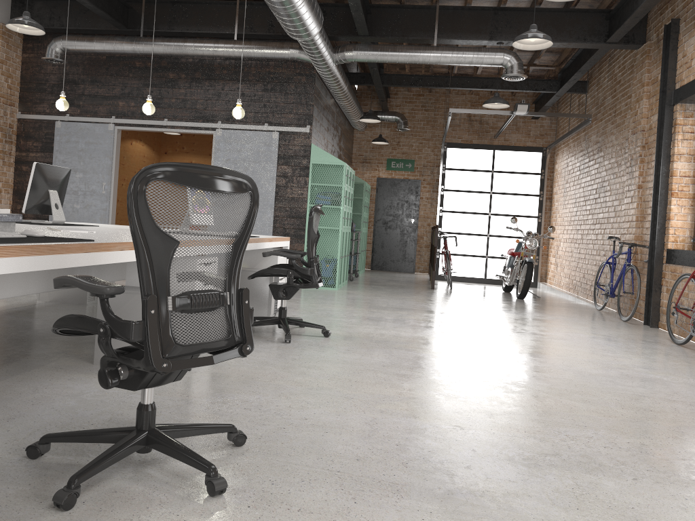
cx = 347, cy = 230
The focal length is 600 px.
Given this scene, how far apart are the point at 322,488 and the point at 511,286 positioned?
919 cm

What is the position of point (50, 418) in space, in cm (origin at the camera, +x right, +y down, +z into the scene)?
(-128, 81, 258)

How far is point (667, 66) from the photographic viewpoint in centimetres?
701

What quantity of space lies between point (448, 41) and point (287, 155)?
9.05ft

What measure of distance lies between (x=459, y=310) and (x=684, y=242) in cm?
263

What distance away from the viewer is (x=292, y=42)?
26.7ft

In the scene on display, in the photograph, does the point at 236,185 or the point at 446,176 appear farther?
the point at 446,176

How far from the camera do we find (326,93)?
966 cm

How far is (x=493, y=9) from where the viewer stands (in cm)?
814

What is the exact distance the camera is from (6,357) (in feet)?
11.8

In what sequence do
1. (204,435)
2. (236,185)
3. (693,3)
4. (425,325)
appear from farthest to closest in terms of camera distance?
(693,3) → (425,325) → (204,435) → (236,185)

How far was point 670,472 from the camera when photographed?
2449mm

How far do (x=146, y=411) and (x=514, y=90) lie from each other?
998cm

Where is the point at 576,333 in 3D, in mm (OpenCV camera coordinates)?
(2314, 1045, 6073)

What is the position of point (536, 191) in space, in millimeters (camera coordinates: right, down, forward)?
(4157, -845, 13219)

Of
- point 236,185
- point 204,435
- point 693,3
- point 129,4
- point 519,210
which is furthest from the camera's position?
point 519,210

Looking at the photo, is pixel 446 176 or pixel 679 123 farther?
pixel 446 176

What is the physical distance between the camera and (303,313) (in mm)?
6154

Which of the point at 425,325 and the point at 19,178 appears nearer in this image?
the point at 425,325

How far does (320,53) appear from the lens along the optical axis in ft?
25.0

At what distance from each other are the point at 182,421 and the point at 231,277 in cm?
86

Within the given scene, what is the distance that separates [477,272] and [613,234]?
480cm

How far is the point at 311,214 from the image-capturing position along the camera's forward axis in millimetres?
4662
